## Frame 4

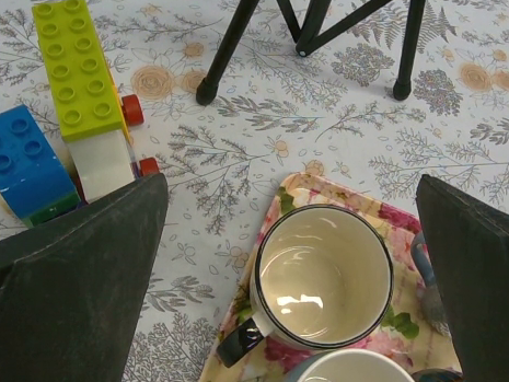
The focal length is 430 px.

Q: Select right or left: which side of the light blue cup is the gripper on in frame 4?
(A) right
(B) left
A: (B) left
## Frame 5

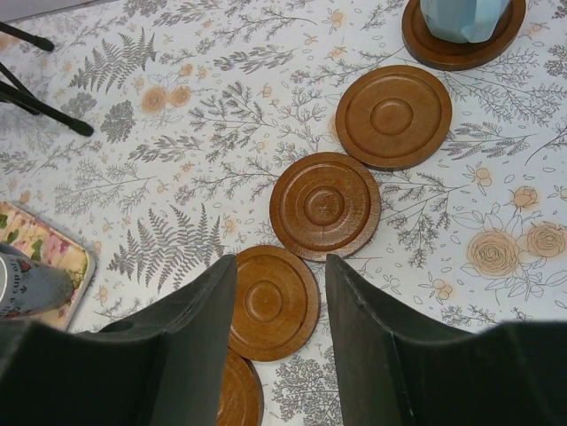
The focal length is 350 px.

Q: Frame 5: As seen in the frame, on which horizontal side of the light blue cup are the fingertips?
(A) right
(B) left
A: (B) left
